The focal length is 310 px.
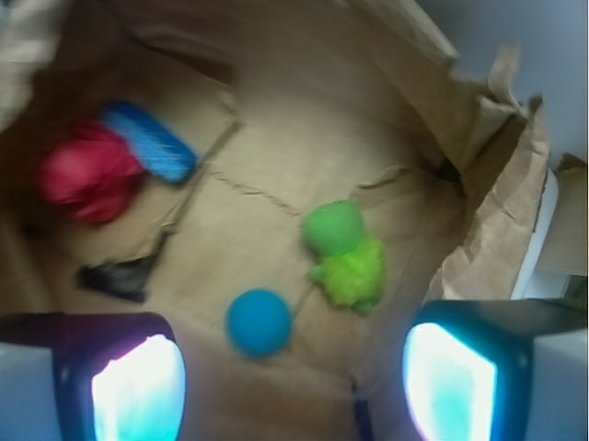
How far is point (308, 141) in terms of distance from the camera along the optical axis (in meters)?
0.212

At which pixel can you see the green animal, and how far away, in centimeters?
(342, 254), 17.4 centimeters

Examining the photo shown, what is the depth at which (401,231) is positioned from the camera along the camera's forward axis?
205 millimetres

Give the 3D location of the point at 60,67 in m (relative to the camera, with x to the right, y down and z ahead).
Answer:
(-0.122, -0.088, 0.156)

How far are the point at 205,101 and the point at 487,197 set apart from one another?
0.595 feet

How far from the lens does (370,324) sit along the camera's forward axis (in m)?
0.204

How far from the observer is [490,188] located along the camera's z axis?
0.105 metres

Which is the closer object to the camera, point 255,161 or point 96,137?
point 96,137

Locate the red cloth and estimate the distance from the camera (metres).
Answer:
[87, 175], 0.161 metres

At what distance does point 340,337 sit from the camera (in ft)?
0.665

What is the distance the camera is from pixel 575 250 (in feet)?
0.569

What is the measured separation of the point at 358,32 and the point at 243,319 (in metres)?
0.170

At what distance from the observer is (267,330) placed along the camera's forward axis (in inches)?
6.91

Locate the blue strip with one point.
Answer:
(148, 151)

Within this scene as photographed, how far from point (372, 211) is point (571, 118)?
0.449ft

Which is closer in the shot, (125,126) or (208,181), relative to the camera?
(125,126)

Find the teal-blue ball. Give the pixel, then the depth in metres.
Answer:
(260,322), 0.177 metres

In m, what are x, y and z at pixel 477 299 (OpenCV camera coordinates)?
(0.070, 0.026, 0.103)

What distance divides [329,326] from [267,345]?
4.9 centimetres

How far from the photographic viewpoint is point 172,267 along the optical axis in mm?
207
